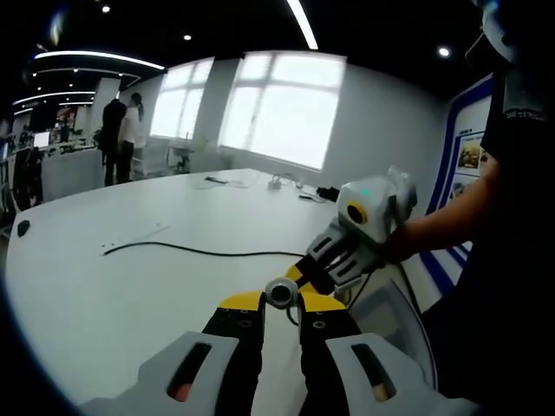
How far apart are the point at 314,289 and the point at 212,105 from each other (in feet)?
11.571

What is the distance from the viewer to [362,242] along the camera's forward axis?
0.200 meters

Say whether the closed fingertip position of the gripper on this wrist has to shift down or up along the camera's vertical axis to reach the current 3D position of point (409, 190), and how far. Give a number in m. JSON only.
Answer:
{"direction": "up", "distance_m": 0.078}

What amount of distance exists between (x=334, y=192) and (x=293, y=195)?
483 mm

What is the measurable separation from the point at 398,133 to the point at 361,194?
234.1 cm

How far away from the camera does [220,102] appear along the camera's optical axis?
106.84 inches

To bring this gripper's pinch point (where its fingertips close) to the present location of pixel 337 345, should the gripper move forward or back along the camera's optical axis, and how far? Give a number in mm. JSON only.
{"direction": "back", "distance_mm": 63}

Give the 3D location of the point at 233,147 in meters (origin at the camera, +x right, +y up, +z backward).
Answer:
(-0.764, 1.012, -2.798)

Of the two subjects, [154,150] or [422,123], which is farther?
[154,150]

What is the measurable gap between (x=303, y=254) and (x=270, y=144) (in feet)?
7.379

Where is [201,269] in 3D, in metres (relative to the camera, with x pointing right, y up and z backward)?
(-0.204, -0.155, -0.426)

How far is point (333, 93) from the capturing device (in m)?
2.045

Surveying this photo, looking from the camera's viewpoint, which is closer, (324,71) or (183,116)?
(324,71)

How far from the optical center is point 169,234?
52.2 cm

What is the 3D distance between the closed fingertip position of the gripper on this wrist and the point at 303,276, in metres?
0.095

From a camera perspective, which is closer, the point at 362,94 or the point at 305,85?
the point at 362,94

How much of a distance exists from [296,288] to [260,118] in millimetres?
2834

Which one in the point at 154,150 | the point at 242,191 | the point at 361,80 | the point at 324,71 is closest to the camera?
the point at 242,191

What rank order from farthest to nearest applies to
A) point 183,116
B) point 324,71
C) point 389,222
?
1. point 183,116
2. point 324,71
3. point 389,222

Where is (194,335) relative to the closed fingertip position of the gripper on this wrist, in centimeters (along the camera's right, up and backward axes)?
(-3.8, 0.8, 6.0)

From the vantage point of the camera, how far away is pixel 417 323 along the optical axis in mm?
181

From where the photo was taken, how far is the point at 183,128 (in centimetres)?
316.6

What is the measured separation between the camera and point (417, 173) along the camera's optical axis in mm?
1801

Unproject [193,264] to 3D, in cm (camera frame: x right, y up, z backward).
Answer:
(-23.1, -14.6, -43.5)

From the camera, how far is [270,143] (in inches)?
101.13

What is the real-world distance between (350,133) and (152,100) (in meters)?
5.069

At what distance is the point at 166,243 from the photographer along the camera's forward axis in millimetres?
478
